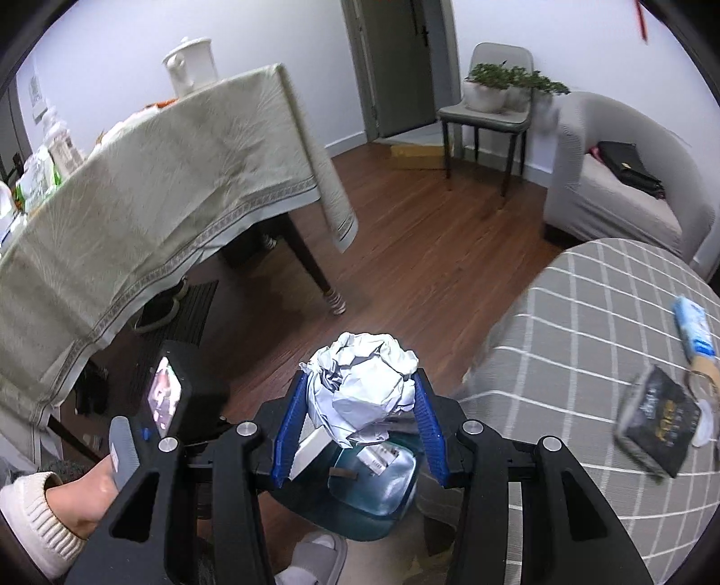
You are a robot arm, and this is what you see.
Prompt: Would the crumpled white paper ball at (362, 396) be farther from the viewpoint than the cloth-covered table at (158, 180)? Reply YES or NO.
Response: NO

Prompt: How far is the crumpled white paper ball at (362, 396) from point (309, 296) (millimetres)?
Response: 884 millimeters

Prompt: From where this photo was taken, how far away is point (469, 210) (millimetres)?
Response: 1160 millimeters

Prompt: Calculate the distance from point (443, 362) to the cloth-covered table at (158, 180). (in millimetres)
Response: 766 millimeters

